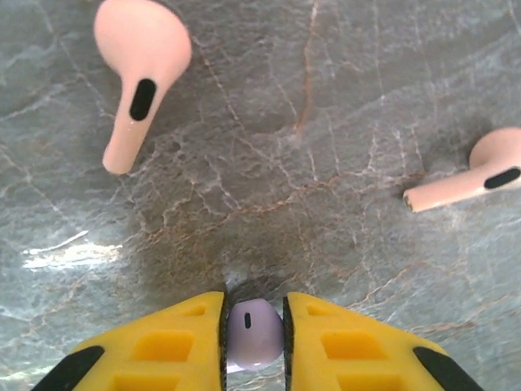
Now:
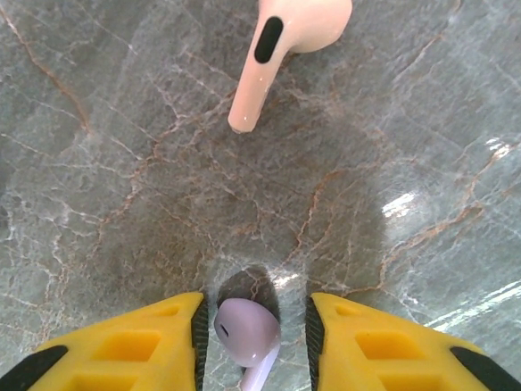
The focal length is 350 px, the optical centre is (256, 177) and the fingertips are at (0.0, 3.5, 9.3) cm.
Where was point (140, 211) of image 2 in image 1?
[278, 218]
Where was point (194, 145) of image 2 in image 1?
[360, 194]
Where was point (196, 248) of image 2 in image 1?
[294, 269]
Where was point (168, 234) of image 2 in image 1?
[283, 247]
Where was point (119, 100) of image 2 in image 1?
[340, 126]
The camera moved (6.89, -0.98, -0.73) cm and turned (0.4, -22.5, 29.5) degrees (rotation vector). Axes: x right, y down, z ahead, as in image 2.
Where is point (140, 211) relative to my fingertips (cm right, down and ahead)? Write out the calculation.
Match in image 1: (278, 218)
Lens distortion: small
With the camera's turn undone = (278, 218) rotated by (-0.4, 22.5, -29.5) degrees = (442, 169)
Disparity in x = 442 - 140 = 302 px
Pixels from centre = 442 - 256 = 186 px
Depth = (focal length · move right - pixels from centre · move ahead) / disparity = (350 · 6.89 - 186 · (-0.73)) / 302 = (2411.5 - (-135.78)) / 302 = 2547.28 / 302 = 8.4 cm
Right of the camera = (x - centre x) · depth / focal length = (140 - 256) · 8.4 / 350 = -2.8 cm
Down from the camera = (y - centre y) · depth / focal length = (211 - 177) · 8.4 / 350 = 0.8 cm
Offset = (right, down, depth) - fingertips = (-2.8, 0.8, 8.4) - (0.0, 3.5, 9.3) = (-2.8, -2.7, -0.9) cm
Between the fingers? no
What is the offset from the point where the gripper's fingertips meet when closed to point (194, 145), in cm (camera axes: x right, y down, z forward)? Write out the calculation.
Match in image 1: (360, 194)
Lens distortion: small
With the camera's turn undone = (360, 194) rotated by (-0.4, 22.5, -29.5) degrees = (527, 94)
Disparity in x = 527 - 194 = 333 px
Pixels from centre = 527 - 256 = 271 px
Depth = (focal length · move right - pixels from centre · move ahead) / disparity = (350 · 6.89 - 271 · (-0.73)) / 333 = (2411.5 - (-197.83)) / 333 = 2609.33 / 333 = 7.8 cm
Right of the camera = (x - centre x) · depth / focal length = (194 - 256) · 7.8 / 350 = -1.4 cm
Down from the camera = (y - centre y) · depth / focal length = (145 - 177) · 7.8 / 350 = -0.7 cm
Offset = (right, down, depth) - fingertips = (-1.4, -0.7, 7.8) - (0.0, 3.5, 9.3) = (-1.4, -4.2, -1.5) cm
Between the fingers? no
